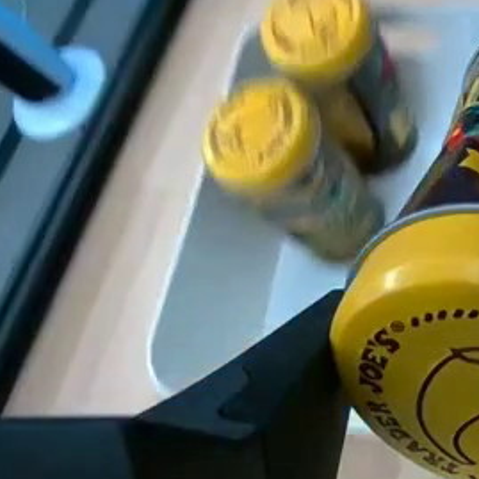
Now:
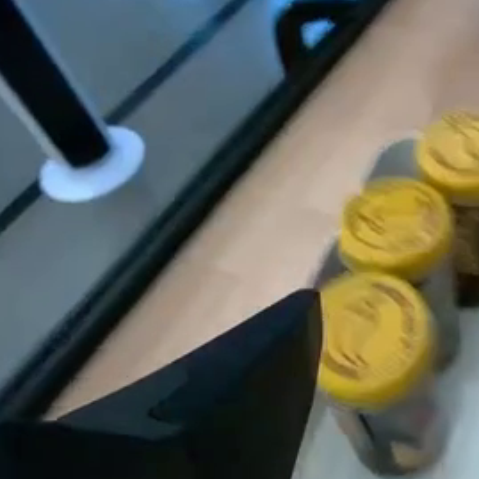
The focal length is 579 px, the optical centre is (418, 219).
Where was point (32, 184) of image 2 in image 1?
[10, 126]
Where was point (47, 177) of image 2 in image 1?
[21, 116]
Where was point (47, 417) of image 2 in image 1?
[35, 359]
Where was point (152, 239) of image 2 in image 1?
[76, 178]
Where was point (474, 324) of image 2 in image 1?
[390, 189]
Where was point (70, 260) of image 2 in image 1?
hidden
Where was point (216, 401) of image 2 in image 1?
on the gripper
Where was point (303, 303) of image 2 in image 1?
on the gripper
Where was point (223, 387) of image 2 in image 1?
on the gripper
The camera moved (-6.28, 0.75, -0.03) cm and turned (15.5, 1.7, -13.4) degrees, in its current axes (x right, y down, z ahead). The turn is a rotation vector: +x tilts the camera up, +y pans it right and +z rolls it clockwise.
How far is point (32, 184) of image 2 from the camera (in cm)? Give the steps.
Match in image 1: (10, 126)
Lens distortion: too large to triangulate
Estimated depth ≈ 168.5 cm
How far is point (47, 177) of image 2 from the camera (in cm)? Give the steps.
Match in image 1: (21, 116)
Lens distortion: too large to triangulate
Estimated depth ≈ 165.7 cm
